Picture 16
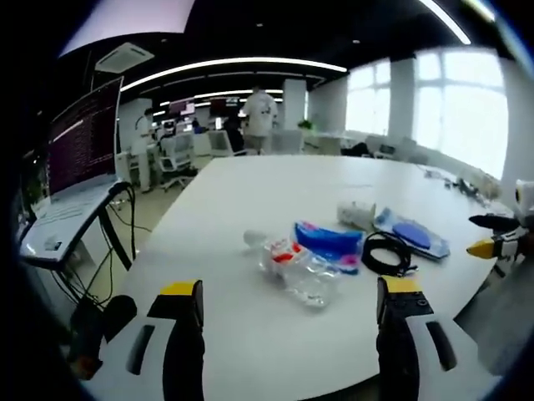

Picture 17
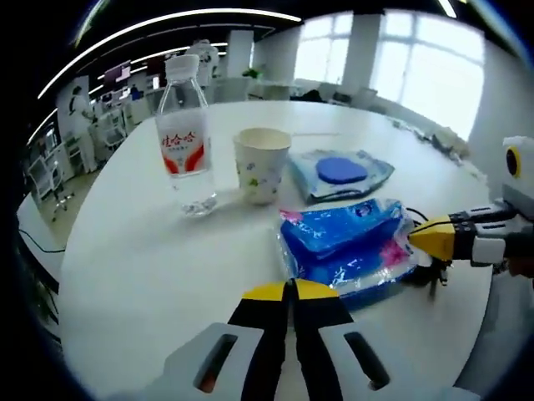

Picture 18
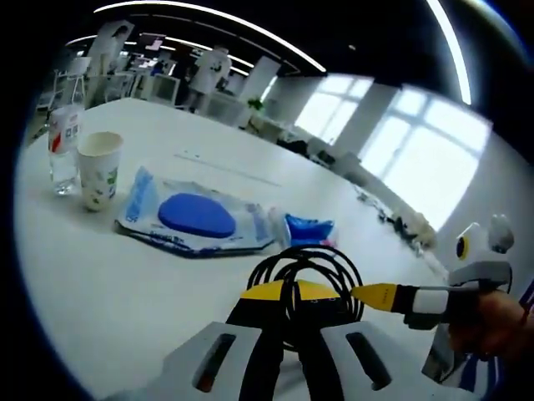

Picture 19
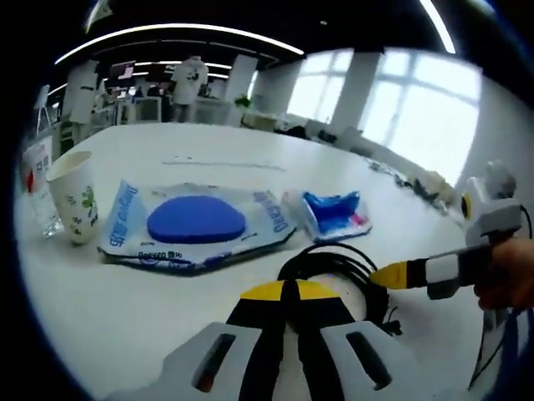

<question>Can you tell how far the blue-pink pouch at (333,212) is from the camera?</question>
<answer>26.7 cm.</answer>
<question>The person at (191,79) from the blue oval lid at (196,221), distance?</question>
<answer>247.4 cm.</answer>
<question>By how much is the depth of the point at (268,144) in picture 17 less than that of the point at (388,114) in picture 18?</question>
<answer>201.6 cm.</answer>
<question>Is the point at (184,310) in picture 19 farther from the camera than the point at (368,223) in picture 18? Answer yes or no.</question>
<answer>No.</answer>
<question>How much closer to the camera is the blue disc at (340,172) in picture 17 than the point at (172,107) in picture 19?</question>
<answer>137.2 cm.</answer>
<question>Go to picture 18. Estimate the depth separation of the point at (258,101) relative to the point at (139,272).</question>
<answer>294.6 cm.</answer>
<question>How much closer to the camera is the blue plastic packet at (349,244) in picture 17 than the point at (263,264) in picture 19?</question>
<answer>2.4 cm.</answer>
